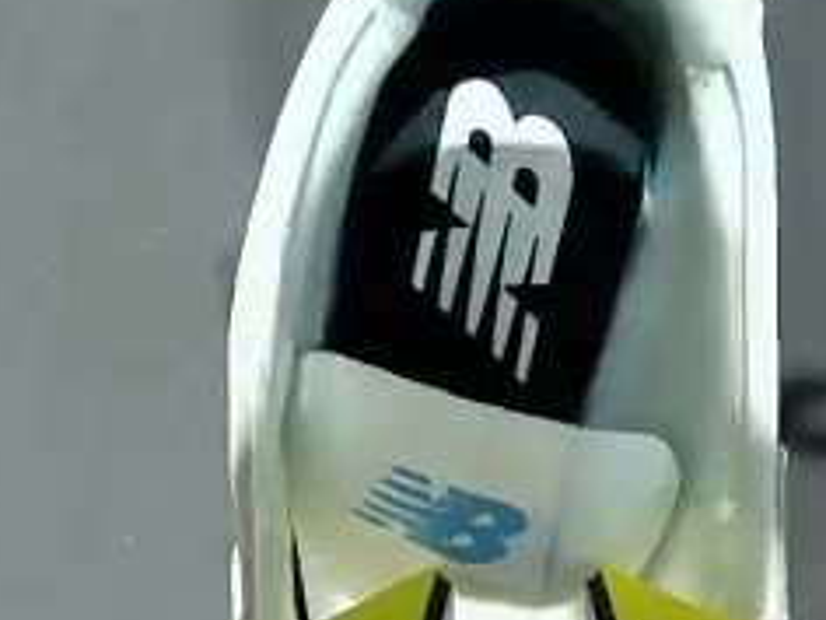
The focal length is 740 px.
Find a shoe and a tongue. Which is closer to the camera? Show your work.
Shoe: pixel (509, 285), depth ≈ 15.3 cm
Tongue: pixel (414, 478), depth ≈ 11.4 cm
Comparison: 11.4 < 15.3
Answer: tongue
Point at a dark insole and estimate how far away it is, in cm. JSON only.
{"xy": [509, 148], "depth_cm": 14.8}
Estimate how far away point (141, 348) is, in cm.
19.3
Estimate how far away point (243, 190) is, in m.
0.190
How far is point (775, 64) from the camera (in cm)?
19.0
